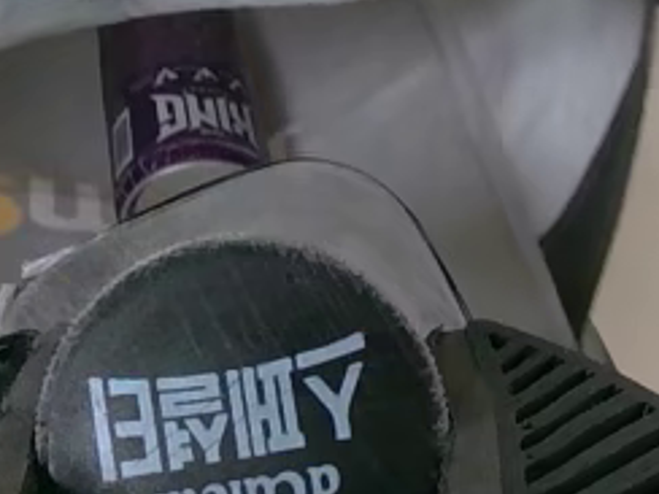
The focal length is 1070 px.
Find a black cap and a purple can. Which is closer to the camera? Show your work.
Black cap: pixel (241, 406), depth ~ 9.4 cm
Purple can: pixel (182, 128), depth ~ 35.9 cm
Compare the depths: 9.4 < 35.9
Answer: black cap
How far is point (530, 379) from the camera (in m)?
0.108
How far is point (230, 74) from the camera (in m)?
0.388
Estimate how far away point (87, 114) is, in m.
0.432
